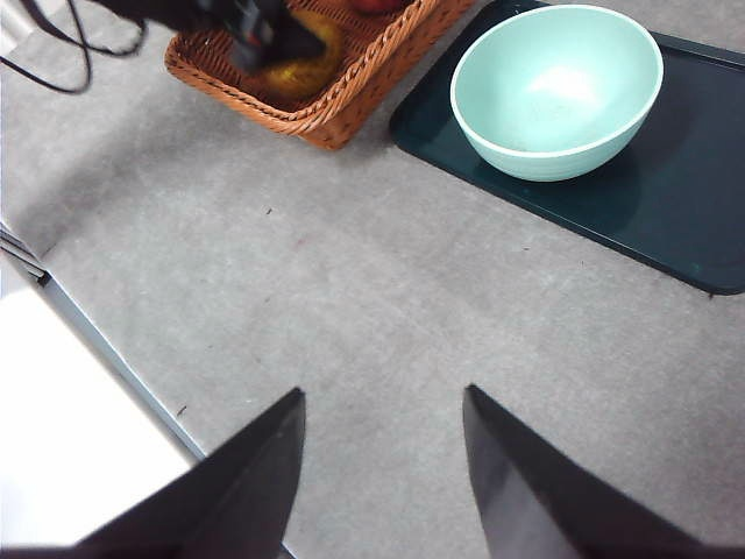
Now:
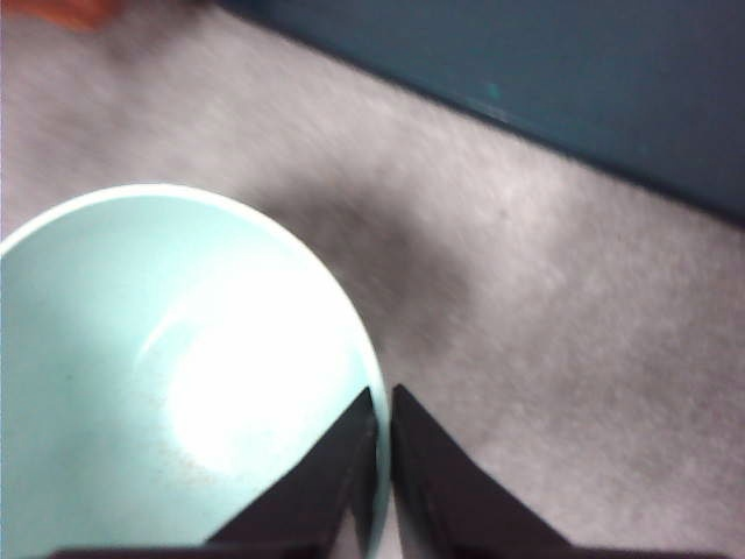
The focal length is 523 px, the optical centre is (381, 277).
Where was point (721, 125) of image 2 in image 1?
[638, 217]
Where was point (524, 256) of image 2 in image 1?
[534, 268]
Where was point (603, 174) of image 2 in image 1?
[578, 235]
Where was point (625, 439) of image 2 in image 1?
[574, 356]
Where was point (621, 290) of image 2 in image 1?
[580, 288]
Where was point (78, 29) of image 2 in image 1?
[327, 150]
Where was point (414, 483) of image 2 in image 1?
on the gripper
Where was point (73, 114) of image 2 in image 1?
[318, 187]
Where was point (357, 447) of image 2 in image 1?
on the gripper
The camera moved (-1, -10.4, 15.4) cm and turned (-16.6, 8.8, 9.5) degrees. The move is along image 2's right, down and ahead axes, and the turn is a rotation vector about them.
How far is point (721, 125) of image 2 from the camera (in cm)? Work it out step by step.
In image 1: (638, 217)
Lens distortion: small
Without the rotation = (638, 217) rotated by (16.6, -8.8, -9.5) degrees = (536, 25)
Parallax in x = 536 - 721 = -185 px
Pixels from centre = 536 - 381 = 155 px
Depth = (focal length * move right - pixels from centre * move ahead) / parallax = (523 * (-1) - 155 * 15.4) / (-185) = (-523 - 2387) / (-185) = -2910 / (-185) = 15.7 cm
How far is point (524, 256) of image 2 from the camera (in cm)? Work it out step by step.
In image 1: (534, 268)
Lens distortion: small
Without the rotation = (534, 268) rotated by (16.6, -8.8, -9.5) degrees = (439, 95)
Parallax in y = 95 - 256 = -161 px
Pixels from centre = 95 - 277 = -182 px
Depth = (focal length * move down - pixels from centre * move ahead) / parallax = (523 * (-10.4) - (-182) * 15.4) / (-161) = (-5439.2 - (-2802.8)) / (-161) = -2636.4 / (-161) = 16.4 cm
